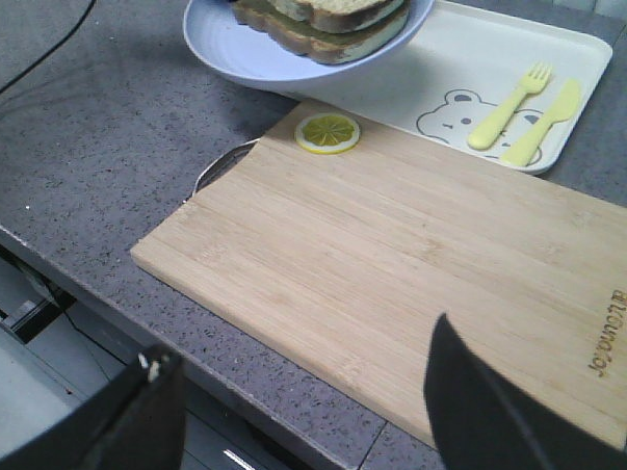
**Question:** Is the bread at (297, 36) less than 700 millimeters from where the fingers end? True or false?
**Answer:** true

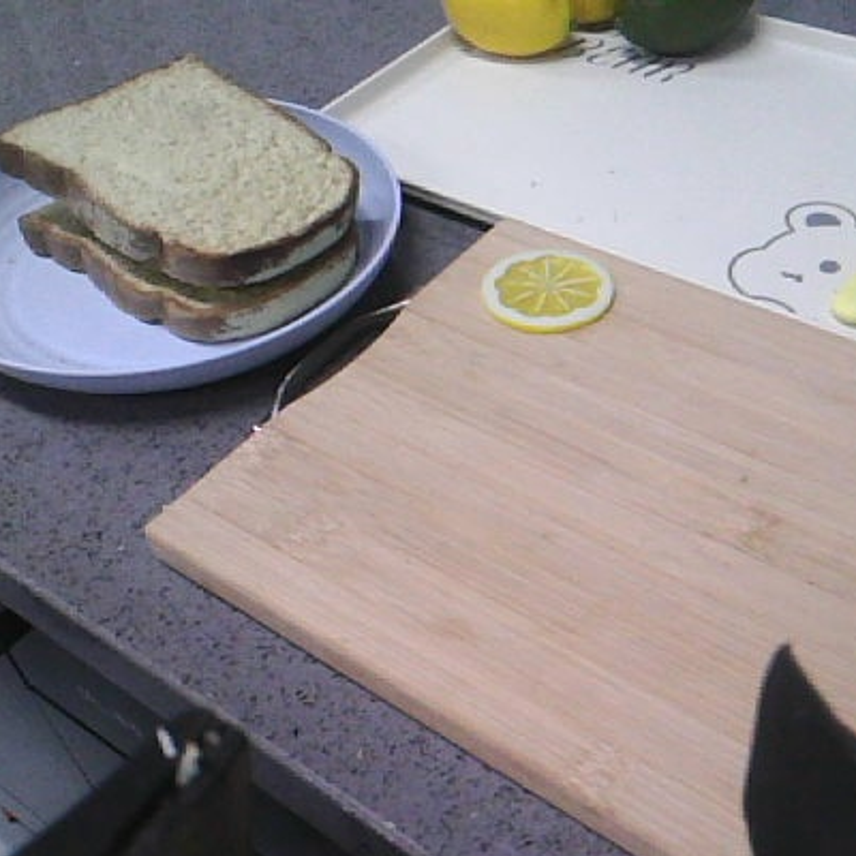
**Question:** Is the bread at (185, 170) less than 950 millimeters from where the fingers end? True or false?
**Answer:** true

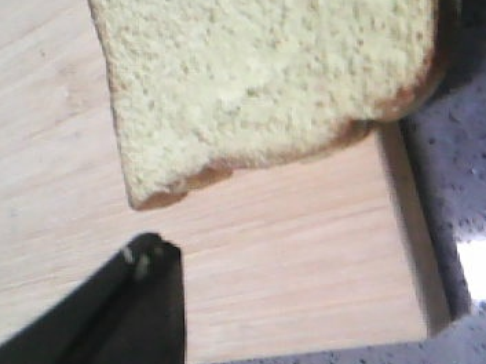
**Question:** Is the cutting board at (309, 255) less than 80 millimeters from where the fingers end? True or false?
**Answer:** false

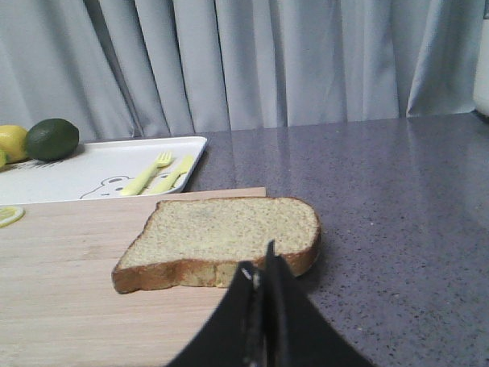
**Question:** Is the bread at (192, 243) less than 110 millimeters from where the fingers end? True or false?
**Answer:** false

